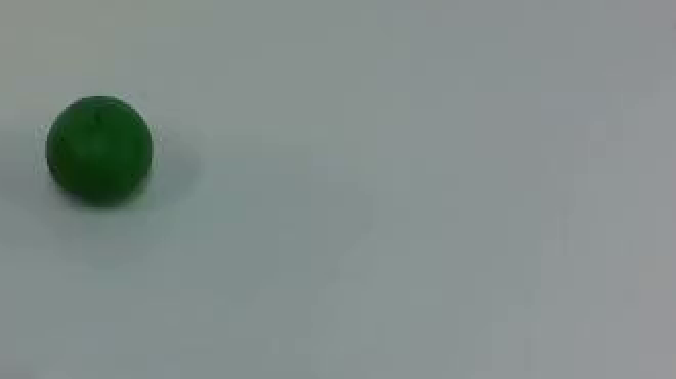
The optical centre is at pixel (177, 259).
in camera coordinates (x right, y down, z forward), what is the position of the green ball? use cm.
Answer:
(-3.1, -4.7, 50.1)
